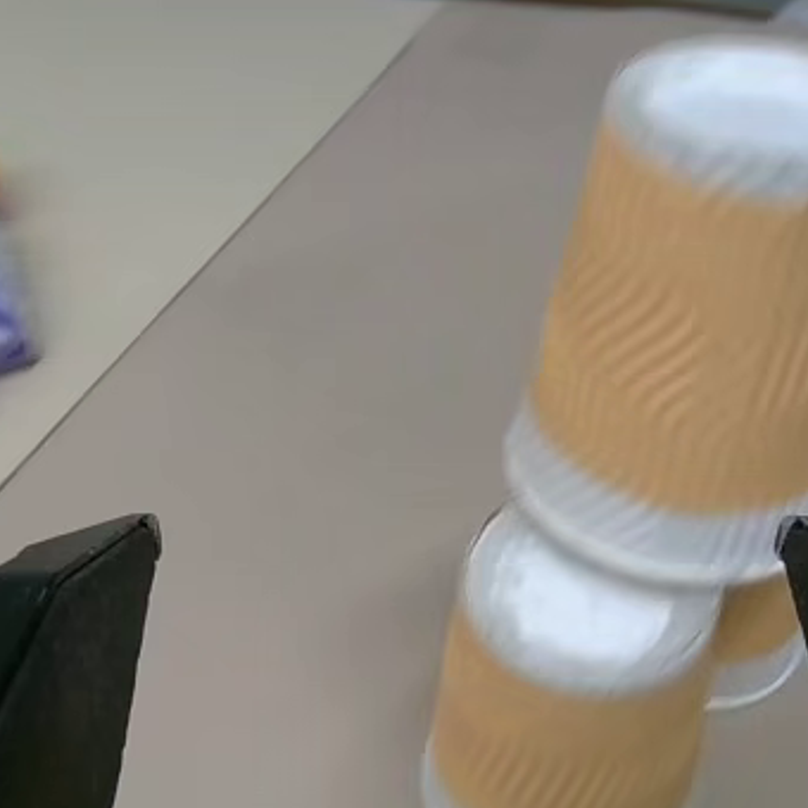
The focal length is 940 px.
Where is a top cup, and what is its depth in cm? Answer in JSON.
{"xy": [723, 307], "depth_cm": 15.0}
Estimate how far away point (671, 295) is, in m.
0.152
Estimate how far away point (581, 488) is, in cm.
18.4
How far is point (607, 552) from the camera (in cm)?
18.3
